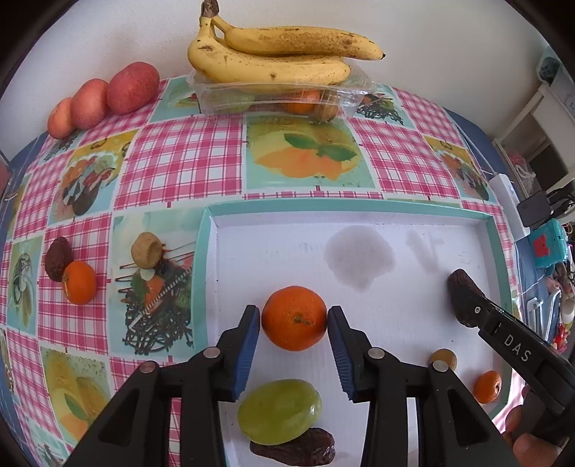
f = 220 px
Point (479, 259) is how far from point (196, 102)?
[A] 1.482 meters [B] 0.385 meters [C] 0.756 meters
B

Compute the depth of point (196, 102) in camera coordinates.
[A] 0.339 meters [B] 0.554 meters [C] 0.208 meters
C

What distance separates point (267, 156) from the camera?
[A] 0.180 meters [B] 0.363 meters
A

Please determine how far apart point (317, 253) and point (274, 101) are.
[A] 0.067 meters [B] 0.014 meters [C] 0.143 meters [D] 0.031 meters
C

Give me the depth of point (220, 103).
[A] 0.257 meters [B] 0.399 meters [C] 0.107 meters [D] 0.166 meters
D

